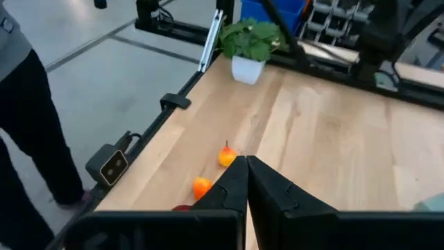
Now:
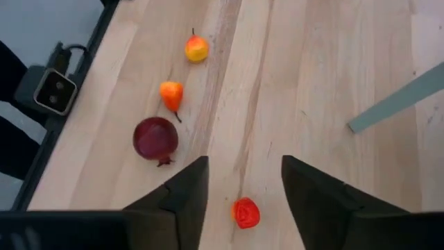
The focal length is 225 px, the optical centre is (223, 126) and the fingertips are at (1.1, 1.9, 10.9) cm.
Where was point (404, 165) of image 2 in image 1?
out of view
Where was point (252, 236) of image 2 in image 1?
out of view
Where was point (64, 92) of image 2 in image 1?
[119, 168]
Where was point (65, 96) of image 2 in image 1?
[118, 171]
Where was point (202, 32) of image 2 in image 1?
[233, 144]
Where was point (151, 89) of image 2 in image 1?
[184, 180]
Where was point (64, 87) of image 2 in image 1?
[120, 165]
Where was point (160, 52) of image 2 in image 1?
[198, 152]
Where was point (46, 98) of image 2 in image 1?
[106, 171]
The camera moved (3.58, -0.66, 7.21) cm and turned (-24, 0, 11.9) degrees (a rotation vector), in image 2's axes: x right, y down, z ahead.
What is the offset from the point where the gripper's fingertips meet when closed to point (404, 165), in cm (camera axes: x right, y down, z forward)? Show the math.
Same point in image 1: out of view, so can't triangulate
Estimated depth ≈ 24.9 cm
Right of the camera ≈ 20.4 cm
Down from the camera ≈ 4.4 cm
Offset = (right, down, depth) - fingertips = (20.4, 4.4, 24.9) - (1.1, 1.9, 10.9) = (19.3, 2.5, 14.0) cm
Between the fingers? no
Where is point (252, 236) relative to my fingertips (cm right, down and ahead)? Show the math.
Same point in image 1: out of view, so can't triangulate
Estimated depth ≈ 23.5 cm
Right of the camera = (x - centre x) * depth / focal length = (252 - 223) * 23.5 / 225 = 3.0 cm
Down from the camera = (y - centre y) * depth / focal length = (236 - 126) * 23.5 / 225 = 11.5 cm
Offset = (right, down, depth) - fingertips = (3.0, 11.5, 23.5) - (1.1, 1.9, 10.9) = (1.9, 9.6, 12.6) cm
Between the fingers? no
